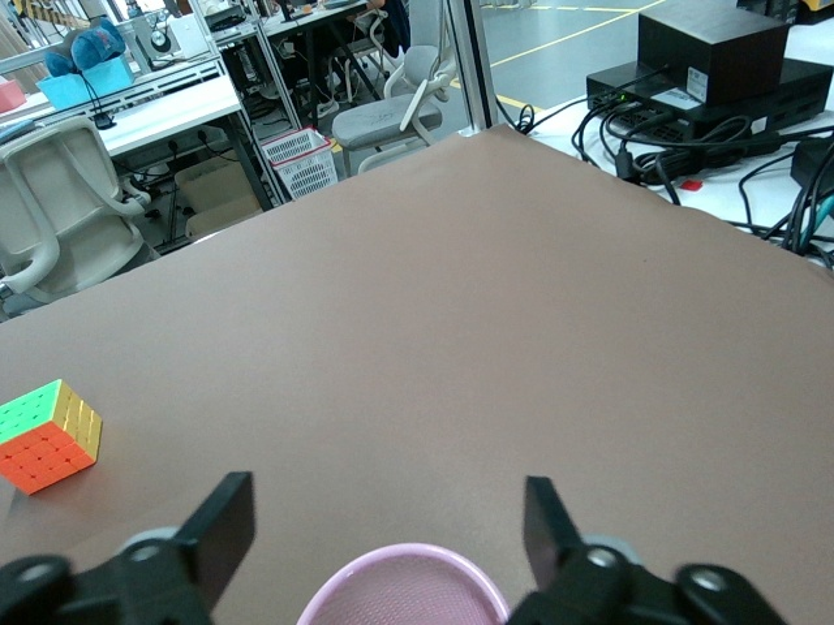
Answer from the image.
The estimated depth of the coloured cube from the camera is 412 millimetres.
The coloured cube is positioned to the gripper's left.
